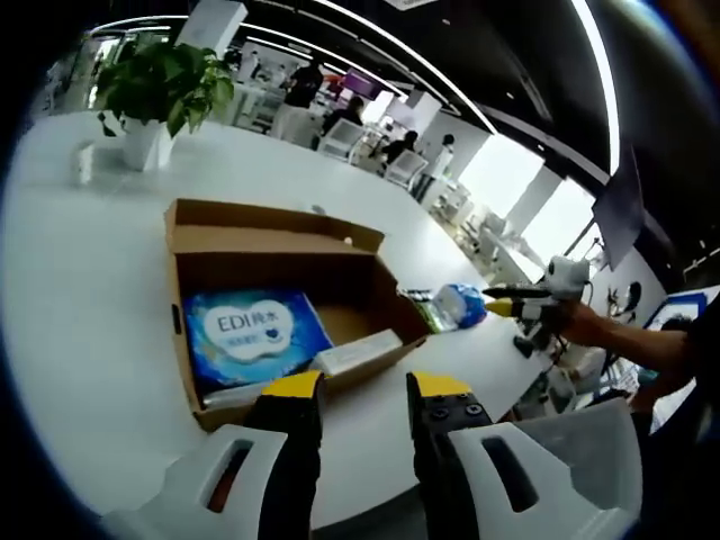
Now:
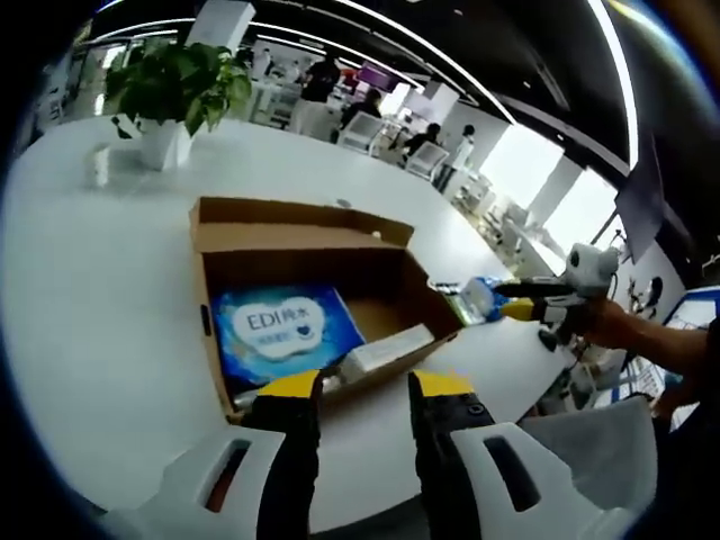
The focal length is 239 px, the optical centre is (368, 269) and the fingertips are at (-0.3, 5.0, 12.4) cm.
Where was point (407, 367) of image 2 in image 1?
[376, 372]
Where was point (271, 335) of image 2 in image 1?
[240, 337]
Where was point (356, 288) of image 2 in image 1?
[325, 293]
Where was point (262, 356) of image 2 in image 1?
[232, 357]
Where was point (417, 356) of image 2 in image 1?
[384, 361]
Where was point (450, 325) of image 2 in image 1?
[418, 331]
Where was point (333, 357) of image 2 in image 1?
[301, 360]
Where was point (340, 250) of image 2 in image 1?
[310, 255]
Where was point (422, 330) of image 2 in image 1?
[390, 335]
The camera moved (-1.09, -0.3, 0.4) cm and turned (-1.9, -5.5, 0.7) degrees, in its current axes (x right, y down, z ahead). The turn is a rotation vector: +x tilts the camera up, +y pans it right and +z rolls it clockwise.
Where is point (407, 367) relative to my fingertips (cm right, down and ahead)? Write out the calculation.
Same point in image 1: (376, 372)
Lens distortion: small
Without the rotation = (376, 372) rotated by (1.9, 5.5, -0.7) degrees = (400, 363)
Disparity in x = 400 − 407 = -7 px, too small to triangulate
Estimated depth ≈ 30.0 cm
Right of the camera ≈ 5.3 cm
Down from the camera ≈ 13.3 cm
Offset = (right, down, depth) − fingertips = (5.3, 13.3, 30.0) − (-0.3, 5.0, 12.4) = (5.6, 8.3, 17.6) cm
Would the fingertips close on that exact spot? no
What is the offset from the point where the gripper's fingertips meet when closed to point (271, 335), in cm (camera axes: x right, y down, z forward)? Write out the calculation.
Same point in image 1: (240, 337)
Lens distortion: too large to triangulate
Estimated depth ≈ 23.1 cm
Right of the camera ≈ -10.3 cm
Down from the camera ≈ 7.0 cm
Offset = (right, down, depth) − fingertips = (-10.3, 7.0, 23.1) − (-0.3, 5.0, 12.4) = (-10.0, 2.0, 10.7) cm
Would the fingertips close on that exact spot? no
